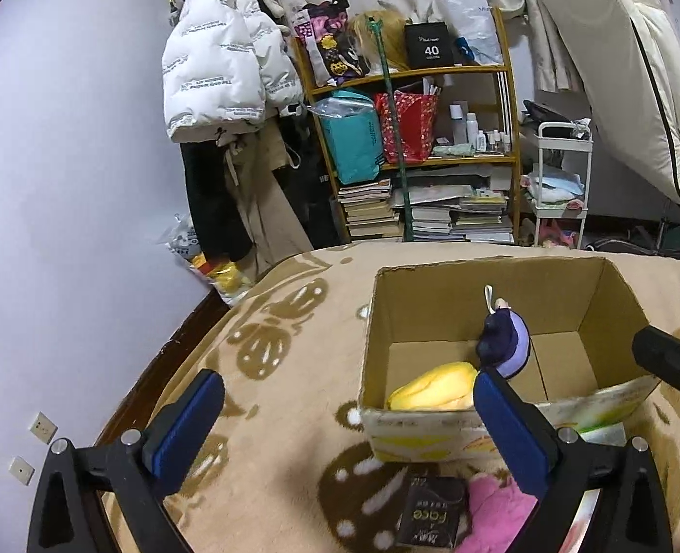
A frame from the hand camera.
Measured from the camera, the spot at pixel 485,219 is forty-one inches away.
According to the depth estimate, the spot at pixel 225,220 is thirty-nine inches from the camera.
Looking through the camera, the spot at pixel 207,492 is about nine inches away.
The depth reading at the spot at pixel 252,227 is forty-three inches.
